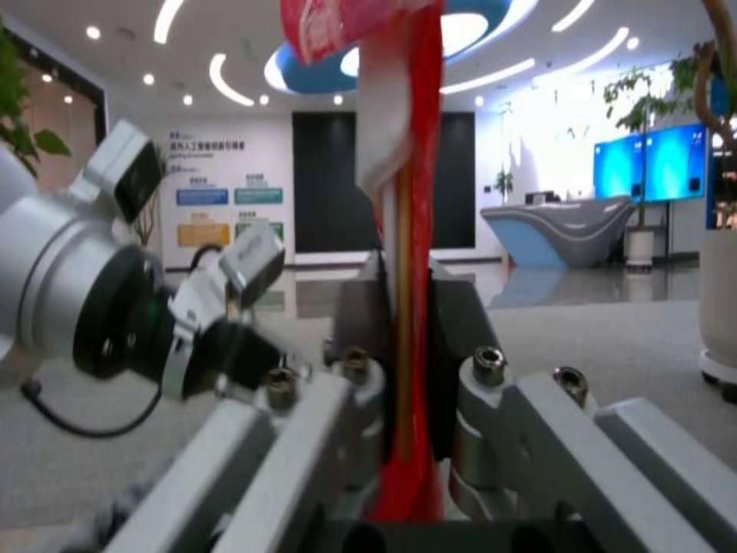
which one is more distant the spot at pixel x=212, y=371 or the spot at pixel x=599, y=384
spot at pixel x=599, y=384
